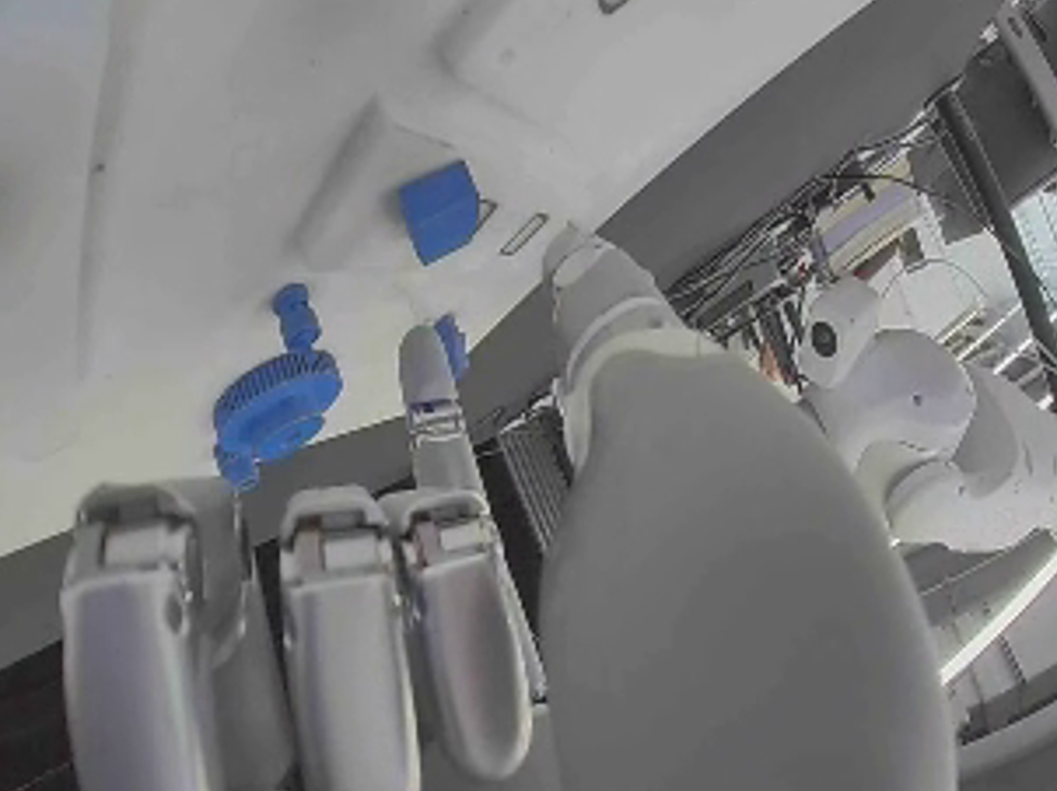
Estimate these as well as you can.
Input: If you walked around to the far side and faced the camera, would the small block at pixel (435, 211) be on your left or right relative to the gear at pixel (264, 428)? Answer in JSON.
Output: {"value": "left"}
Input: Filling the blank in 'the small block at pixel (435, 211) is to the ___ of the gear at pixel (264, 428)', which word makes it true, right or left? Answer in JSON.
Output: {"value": "right"}
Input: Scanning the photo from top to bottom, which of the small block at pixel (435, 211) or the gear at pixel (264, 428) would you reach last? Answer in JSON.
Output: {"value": "the gear"}
